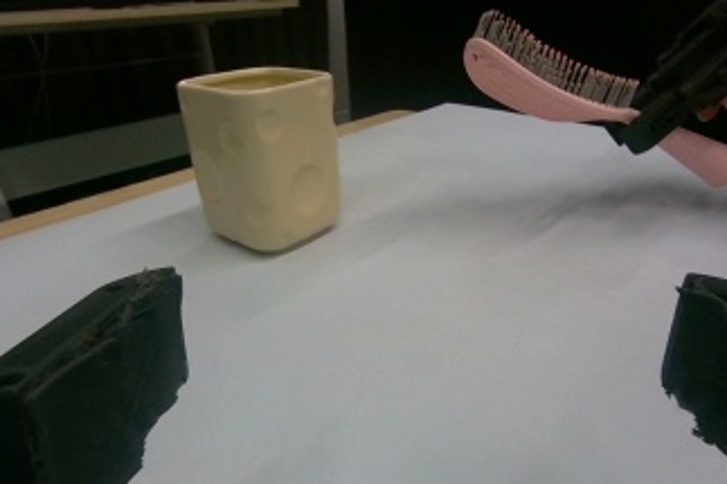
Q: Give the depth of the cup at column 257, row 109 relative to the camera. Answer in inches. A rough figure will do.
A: The camera is 11 in from the cup at column 257, row 109.
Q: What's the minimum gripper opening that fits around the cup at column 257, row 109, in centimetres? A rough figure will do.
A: About 10 cm across.
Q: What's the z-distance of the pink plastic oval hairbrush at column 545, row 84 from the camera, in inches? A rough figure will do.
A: 13 in from the camera.
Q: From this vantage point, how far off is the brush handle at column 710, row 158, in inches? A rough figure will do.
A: Depth: 14 in.
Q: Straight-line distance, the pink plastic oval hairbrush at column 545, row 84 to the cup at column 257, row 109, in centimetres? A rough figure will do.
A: roughly 19 cm
